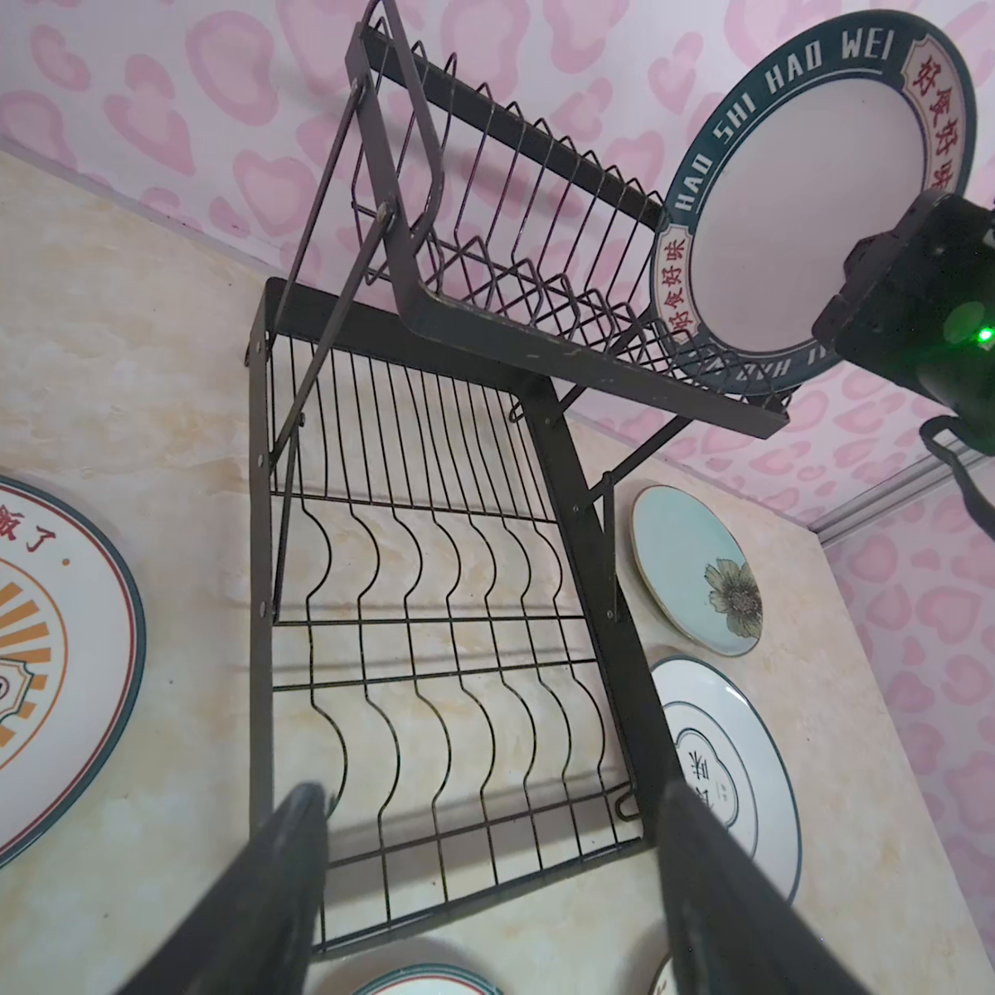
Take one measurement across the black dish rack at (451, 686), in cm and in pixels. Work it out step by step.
Actual span: about 48.6 cm
Edge pixels: (345, 952), (585, 153)
Span in the image = sqrt((585 - 345)^2 + (952 - 153)^2) = 834 px
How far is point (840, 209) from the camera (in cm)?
34.1
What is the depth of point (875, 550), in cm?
86.2
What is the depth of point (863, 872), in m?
0.551
